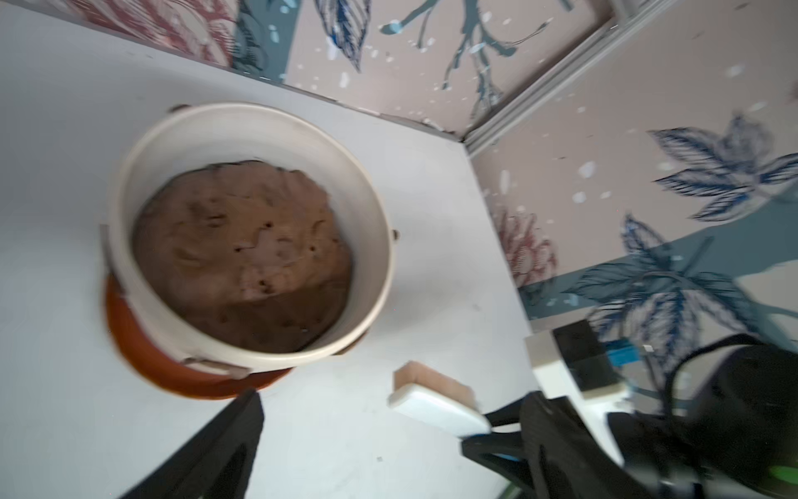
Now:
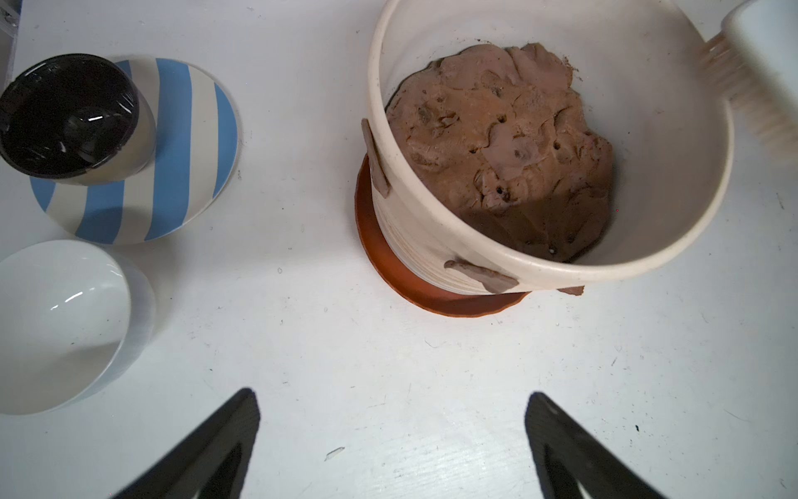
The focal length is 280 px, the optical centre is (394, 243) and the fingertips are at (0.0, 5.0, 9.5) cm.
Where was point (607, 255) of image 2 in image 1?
[331, 335]
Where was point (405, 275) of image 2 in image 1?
[165, 364]
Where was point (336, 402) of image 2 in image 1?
out of view
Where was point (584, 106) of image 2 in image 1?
[336, 220]
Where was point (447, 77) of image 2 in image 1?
[221, 182]
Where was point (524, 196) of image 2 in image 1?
[282, 288]
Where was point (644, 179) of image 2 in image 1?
[363, 278]
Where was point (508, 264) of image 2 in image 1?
[235, 358]
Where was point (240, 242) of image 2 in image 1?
out of view
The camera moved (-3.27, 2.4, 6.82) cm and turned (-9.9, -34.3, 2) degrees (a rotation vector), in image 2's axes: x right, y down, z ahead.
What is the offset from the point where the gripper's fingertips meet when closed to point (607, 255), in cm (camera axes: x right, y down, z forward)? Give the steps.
Match in image 1: (331, 335)
Lens distortion: small
Corrected for the turn = (331, 335) rotated by (9.9, 34.3, -2) degrees = (507, 285)
Parallax in x = 507 - 607 = -100 px
Pixels from centre = 507 - 394 = 113 px
Depth = (focal length * move right - pixels from centre * move ahead) / parallax = (280 * (-3.27) - 113 * 6.82) / (-100) = (-915.6 - 770.66) / (-100) = -1686.26 / (-100) = 16.9 cm
Right of the camera = (x - centre x) * depth / focal length = (607 - 394) * 16.9 / 280 = 12.9 cm
Down from the camera = (y - centre y) * depth / focal length = (255 - 243) * 16.9 / 280 = 0.7 cm
Offset = (right, down, depth) - fingertips = (12.9, 0.7, 16.9) - (0.0, 5.0, 9.5) = (12.9, -4.3, 7.4) cm
If I closed now, would that point be between the fingertips? no
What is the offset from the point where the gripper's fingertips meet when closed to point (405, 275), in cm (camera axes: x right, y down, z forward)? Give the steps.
Match in image 1: (165, 364)
Lens distortion: small
Corrected for the turn = (165, 364) rotated by (9.9, 34.3, -2) degrees = (377, 293)
Parallax in x = 377 - 405 = -28 px
Pixels from centre = 377 - 394 = -17 px
Depth = (focal length * move right - pixels from centre * move ahead) / parallax = (280 * (-3.27) - (-17) * 6.82) / (-28) = (-915.6 - (-115.94)) / (-28) = -799.66 / (-28) = 28.6 cm
Right of the camera ~ 1.2 cm
Down from the camera ~ 3.1 cm
Offset = (right, down, depth) - fingertips = (1.2, 3.1, 28.6) - (0.0, 5.0, 9.5) = (1.2, -1.9, 19.1) cm
If I closed now, would that point be between the fingertips? no
